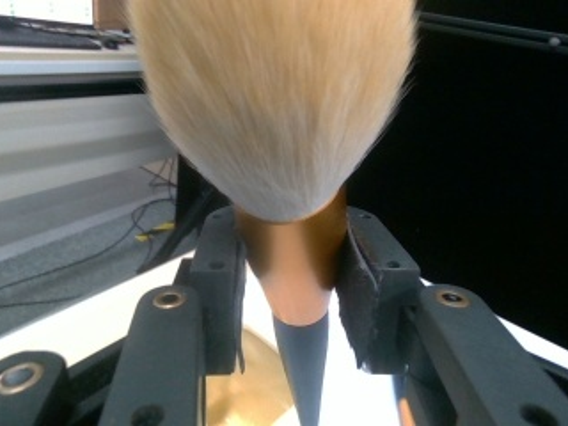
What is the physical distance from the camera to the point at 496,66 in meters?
0.92

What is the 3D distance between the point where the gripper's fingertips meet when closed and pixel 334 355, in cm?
33.6

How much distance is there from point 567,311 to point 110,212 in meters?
1.70

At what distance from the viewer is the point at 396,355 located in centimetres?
8.2

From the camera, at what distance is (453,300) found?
7.4 centimetres

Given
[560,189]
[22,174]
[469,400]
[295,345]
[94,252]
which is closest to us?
[469,400]

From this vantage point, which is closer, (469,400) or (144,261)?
(469,400)

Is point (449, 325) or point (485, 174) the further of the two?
point (485, 174)

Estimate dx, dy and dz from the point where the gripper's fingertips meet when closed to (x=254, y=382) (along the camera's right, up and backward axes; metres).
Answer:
(-0.023, -0.120, -0.174)

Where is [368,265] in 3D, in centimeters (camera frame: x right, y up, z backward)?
(1.7, -1.1, -8.2)

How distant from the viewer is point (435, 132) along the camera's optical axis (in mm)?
996

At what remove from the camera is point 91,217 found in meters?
1.68

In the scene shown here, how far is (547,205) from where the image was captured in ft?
3.10

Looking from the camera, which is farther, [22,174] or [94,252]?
[94,252]

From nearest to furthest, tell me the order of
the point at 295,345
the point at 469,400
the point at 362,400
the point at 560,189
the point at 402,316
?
the point at 469,400, the point at 402,316, the point at 295,345, the point at 362,400, the point at 560,189

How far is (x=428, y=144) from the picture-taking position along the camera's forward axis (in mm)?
1011

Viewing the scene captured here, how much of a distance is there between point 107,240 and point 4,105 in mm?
653

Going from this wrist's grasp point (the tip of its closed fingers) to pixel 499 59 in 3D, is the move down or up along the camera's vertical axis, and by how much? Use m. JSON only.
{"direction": "up", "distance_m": 0.355}

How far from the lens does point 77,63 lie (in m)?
1.21

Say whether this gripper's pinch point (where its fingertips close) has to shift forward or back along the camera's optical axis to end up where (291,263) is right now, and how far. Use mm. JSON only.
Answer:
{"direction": "back", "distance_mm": 26}

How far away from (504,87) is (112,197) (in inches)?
64.56

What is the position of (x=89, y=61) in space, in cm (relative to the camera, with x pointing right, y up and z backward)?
(-65.7, 51.4, -124.8)

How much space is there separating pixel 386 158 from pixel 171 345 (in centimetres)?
106.3

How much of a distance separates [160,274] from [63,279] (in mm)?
1061

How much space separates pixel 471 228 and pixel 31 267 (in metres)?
1.45

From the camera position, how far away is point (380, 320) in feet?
0.26

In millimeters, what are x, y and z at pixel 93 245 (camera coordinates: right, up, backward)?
(-786, -135, -1525)
